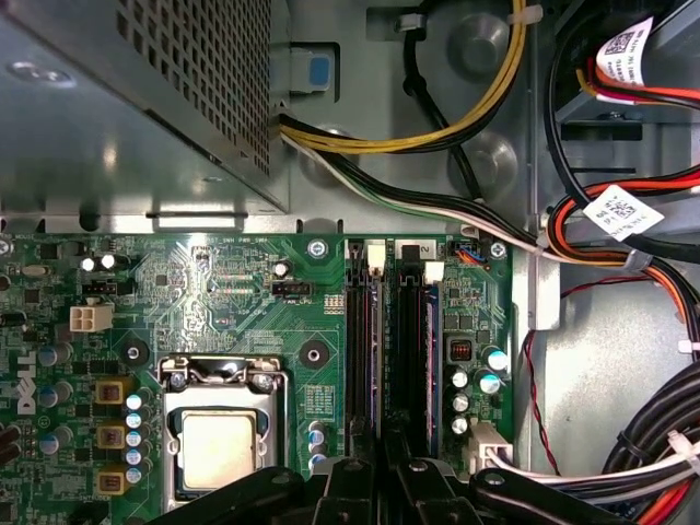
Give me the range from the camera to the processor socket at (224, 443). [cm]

About 17.2 cm.

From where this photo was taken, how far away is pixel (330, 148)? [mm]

About 158 mm.

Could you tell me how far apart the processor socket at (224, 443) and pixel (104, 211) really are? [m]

About 0.107 m.

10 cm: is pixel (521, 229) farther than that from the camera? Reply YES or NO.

YES.

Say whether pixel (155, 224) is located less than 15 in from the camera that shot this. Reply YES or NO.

YES.

